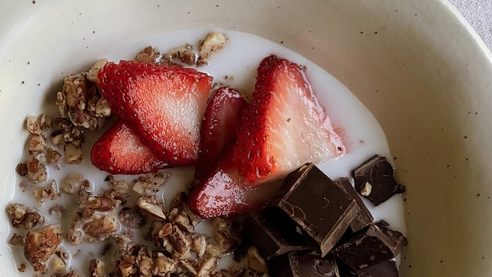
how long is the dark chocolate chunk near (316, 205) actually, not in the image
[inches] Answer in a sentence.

The real-world length of the dark chocolate chunk near (316, 205) comes to approximately 0.8in.

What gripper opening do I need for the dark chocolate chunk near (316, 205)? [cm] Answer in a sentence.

The width across the dark chocolate chunk near (316, 205) works out to 1.5cm.

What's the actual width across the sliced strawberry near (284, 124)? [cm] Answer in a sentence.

The real-world width of the sliced strawberry near (284, 124) is close to 2.5cm.

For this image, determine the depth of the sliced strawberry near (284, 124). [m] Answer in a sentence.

The z-distance from the camera to the sliced strawberry near (284, 124) is 0.240m.

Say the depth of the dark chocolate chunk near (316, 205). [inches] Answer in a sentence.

Seen from the camera, the dark chocolate chunk near (316, 205) lies at a depth of 9.1in.

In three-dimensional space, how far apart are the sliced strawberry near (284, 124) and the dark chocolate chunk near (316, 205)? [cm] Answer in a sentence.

Measured point to point, the sliced strawberry near (284, 124) and the dark chocolate chunk near (316, 205) are 2.5cm apart.

